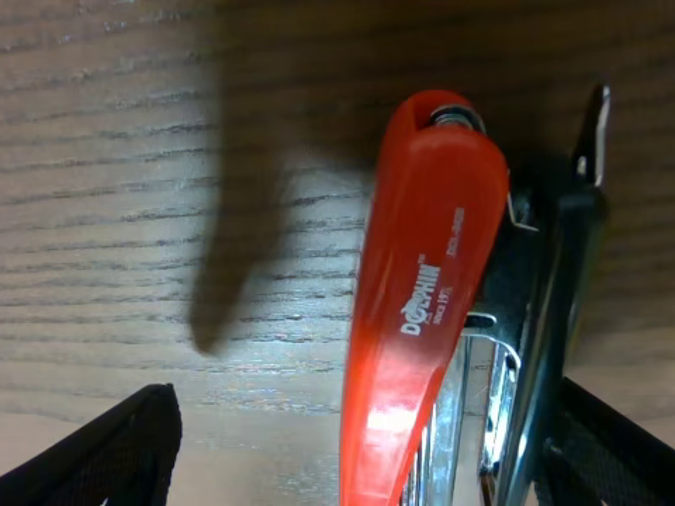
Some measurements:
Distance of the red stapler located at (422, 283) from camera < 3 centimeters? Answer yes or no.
No.
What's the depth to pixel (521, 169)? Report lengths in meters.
~0.071 meters.
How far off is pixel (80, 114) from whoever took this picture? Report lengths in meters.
~0.079 meters.
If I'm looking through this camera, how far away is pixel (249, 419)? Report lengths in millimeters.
~118 millimeters.
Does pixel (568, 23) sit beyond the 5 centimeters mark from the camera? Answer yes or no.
Yes.
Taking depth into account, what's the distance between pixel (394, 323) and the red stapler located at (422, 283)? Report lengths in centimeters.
~0.8 centimeters.
